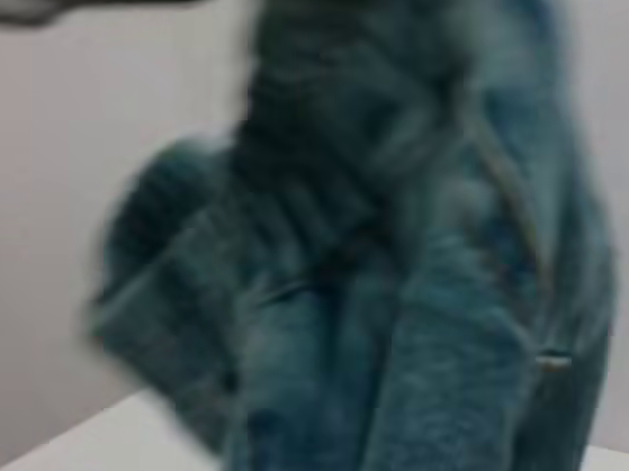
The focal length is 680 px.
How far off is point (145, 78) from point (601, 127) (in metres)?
0.341

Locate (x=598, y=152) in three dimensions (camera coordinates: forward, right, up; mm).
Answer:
(340, 141, 41)

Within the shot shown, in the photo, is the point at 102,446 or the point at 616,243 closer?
the point at 616,243

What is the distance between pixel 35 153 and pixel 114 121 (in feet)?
0.435

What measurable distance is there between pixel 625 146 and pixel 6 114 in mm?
561

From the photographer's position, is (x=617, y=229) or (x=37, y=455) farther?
(x=37, y=455)

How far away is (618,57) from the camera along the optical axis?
0.317m

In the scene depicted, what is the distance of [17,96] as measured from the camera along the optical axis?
64.7 cm

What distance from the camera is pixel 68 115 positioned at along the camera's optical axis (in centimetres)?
61.0

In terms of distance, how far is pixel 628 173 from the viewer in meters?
0.334

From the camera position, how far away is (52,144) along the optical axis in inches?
25.14

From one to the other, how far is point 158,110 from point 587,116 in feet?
1.070

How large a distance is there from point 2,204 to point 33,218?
0.049 meters

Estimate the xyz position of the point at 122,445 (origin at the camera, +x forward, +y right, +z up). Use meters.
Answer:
(0.566, -0.159, -0.174)

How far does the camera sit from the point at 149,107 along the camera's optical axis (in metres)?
0.541

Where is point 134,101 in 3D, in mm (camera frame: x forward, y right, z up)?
(548, -143, 106)

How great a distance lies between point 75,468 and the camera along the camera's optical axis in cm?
54.9

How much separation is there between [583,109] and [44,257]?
555mm

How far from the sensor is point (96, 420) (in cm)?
62.6

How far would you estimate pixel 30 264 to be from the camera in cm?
72.4
